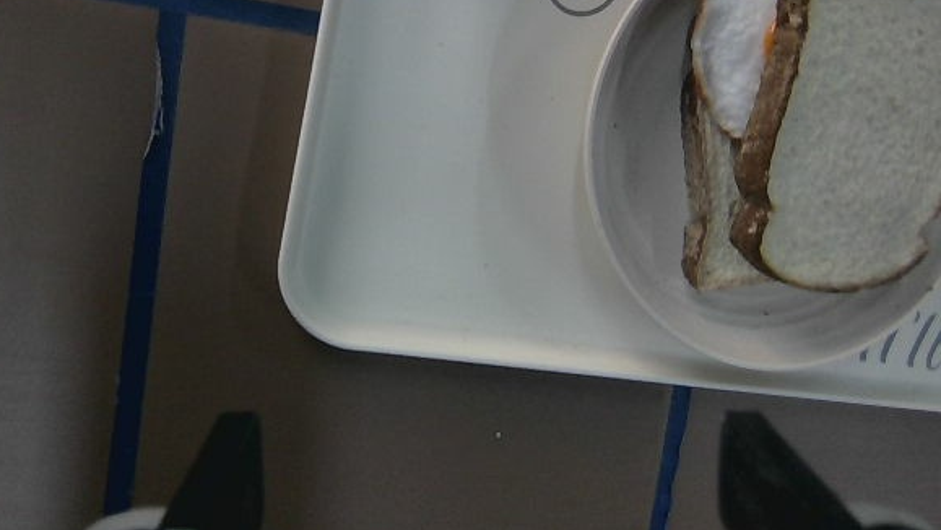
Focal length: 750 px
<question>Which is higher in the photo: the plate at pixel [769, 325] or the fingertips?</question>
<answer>The plate at pixel [769, 325]</answer>
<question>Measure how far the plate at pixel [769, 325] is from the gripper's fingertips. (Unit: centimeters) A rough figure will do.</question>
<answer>22cm</answer>
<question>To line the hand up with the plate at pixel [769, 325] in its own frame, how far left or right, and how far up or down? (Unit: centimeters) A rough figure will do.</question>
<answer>Right: 14cm, then down: 3cm</answer>
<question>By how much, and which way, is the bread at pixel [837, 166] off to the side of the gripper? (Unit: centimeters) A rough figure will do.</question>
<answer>Right: 15cm</answer>
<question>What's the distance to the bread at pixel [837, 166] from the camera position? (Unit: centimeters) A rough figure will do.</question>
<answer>29cm</answer>
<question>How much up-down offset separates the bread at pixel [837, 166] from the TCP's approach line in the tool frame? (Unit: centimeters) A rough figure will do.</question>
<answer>Up: 4cm</answer>
